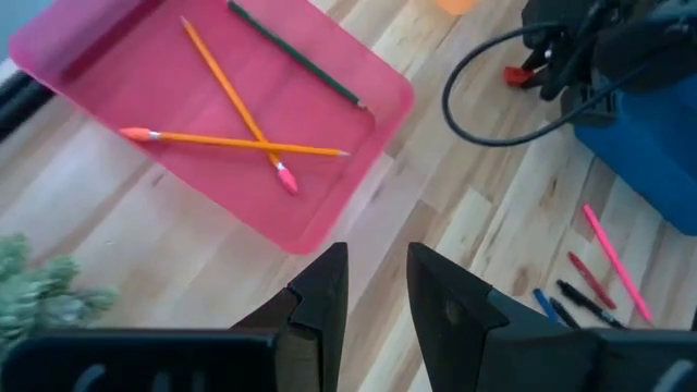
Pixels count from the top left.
* **tool tip to the red stick @ (584, 271) along axis:** 26.7 cm
* **the red stick @ (584, 271) lateral offset from the gripper axis:** Right by 26.7 cm
* **Image up/down needed from the gripper's centerline for the red stick @ (584, 271):** Down
